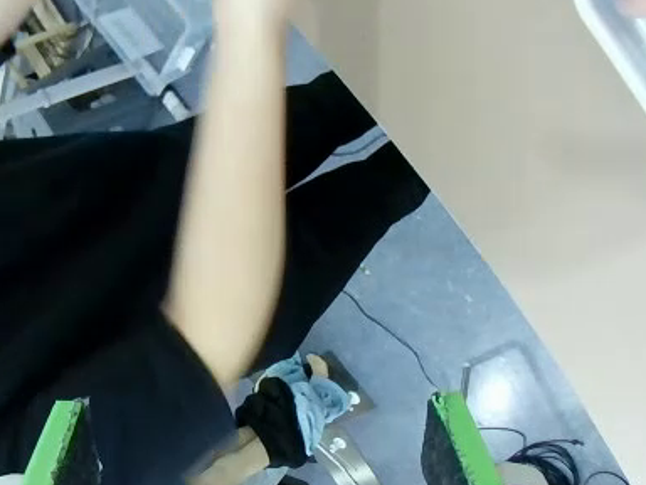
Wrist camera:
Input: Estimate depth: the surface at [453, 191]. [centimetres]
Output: 53.3
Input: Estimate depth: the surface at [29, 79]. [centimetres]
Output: 221.0
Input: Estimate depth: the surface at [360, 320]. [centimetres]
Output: 207.0
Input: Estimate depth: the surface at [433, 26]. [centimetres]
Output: 46.6
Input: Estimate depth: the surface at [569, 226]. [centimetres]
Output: 48.0
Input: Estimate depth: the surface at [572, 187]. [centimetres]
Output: 46.2
